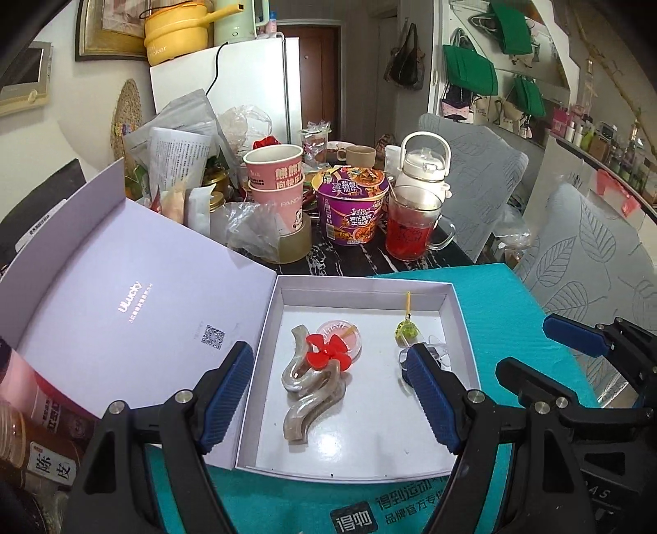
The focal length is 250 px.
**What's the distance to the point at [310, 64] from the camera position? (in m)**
About 2.587 m from the camera.

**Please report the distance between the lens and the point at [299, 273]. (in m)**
I'd estimate 0.399 m.

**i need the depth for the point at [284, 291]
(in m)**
0.316 m from the camera.

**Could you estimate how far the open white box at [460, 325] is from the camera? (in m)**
Somewhere near 0.257 m.

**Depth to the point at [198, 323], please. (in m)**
Close to 0.206 m.

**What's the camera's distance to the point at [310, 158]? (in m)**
It's roughly 0.650 m from the lens.

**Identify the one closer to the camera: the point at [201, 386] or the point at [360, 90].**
The point at [201, 386] is closer to the camera.

